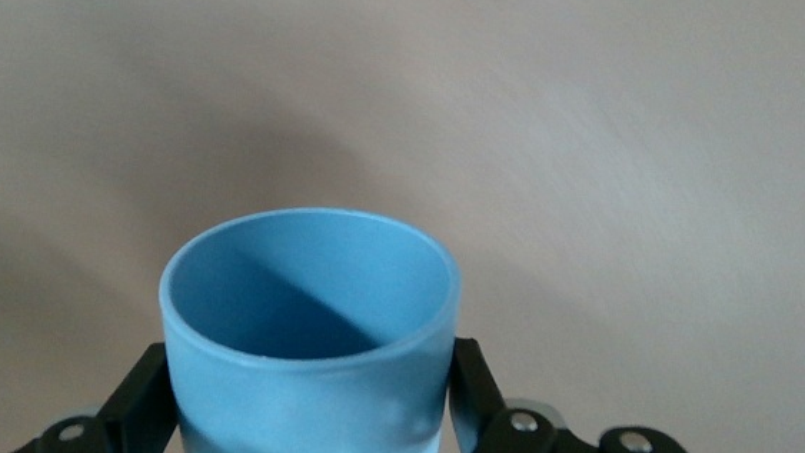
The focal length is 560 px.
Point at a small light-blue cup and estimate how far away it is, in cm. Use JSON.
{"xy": [310, 316], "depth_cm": 17.4}
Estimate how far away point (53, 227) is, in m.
0.288
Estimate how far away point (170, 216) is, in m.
0.280
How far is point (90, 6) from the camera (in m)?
0.270
